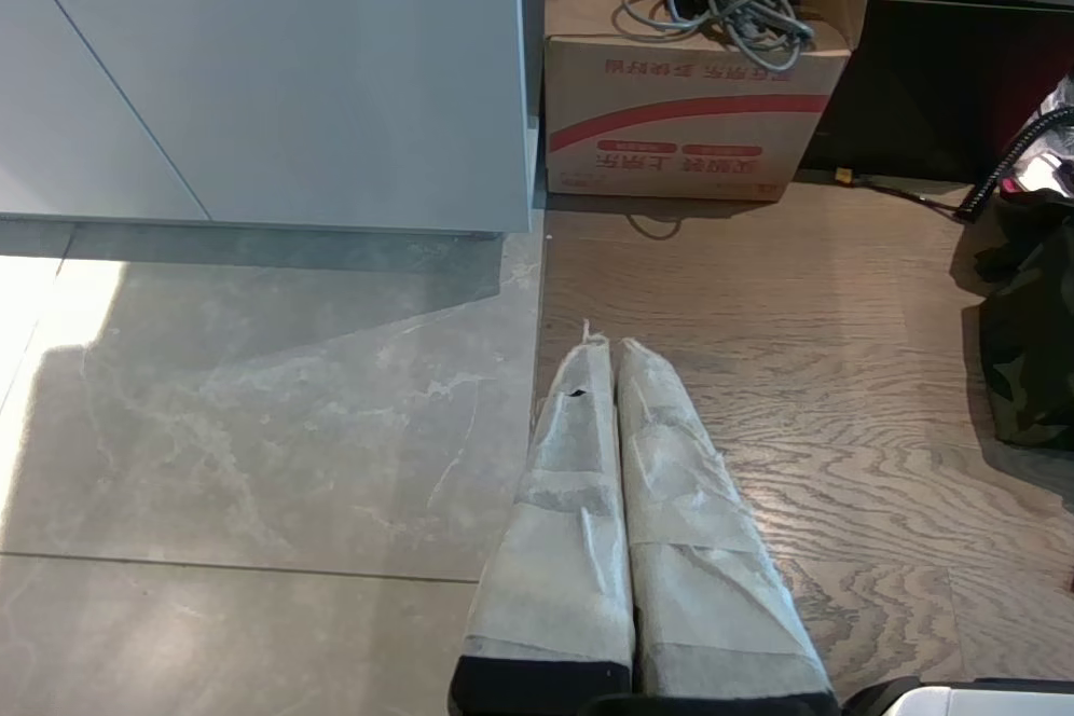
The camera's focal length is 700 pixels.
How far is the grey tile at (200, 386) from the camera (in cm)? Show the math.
True size ~ 59.7 cm
Endpoints: (19, 375), (528, 406)
Size in the image = sqrt((528 - 19)**2 + (406 - 375)**2) = 510 px
Depth = focal length * true size / size in the image = 700 * 59.7 / 510 = 81.9 cm
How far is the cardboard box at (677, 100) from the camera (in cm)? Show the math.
True size ~ 30.5 cm
Endpoints: (546, 100), (827, 100)
Size in the image = 827 - 546 = 281 px
Depth = focal length * true size / size in the image = 700 * 30.5 / 281 = 76.0 cm
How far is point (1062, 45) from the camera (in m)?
0.722
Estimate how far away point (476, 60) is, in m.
0.555
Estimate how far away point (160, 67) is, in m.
0.578
